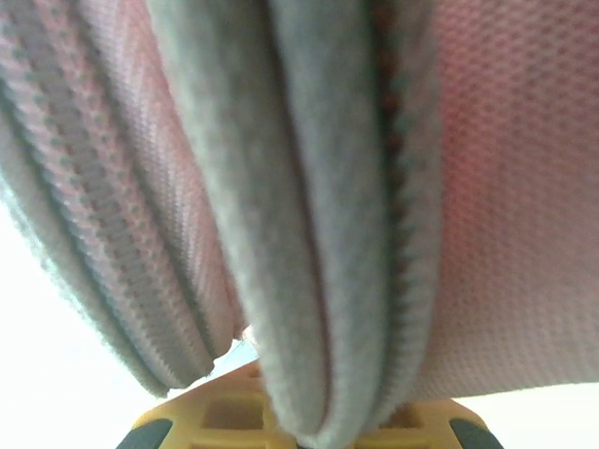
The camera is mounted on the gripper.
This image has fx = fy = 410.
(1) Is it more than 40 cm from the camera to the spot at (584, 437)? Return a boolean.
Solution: false
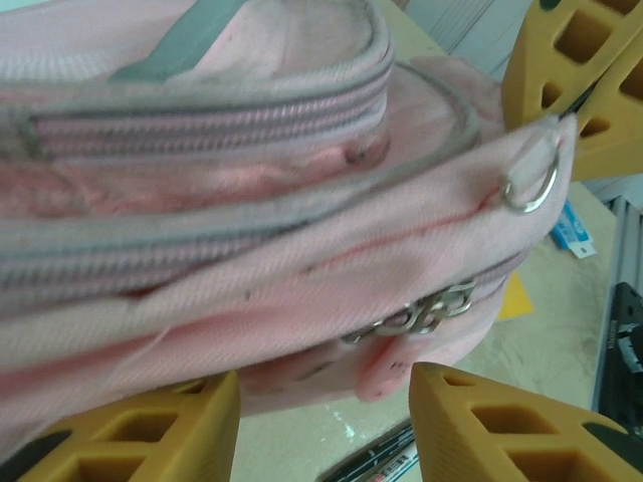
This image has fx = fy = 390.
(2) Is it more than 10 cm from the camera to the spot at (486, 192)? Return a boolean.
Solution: false
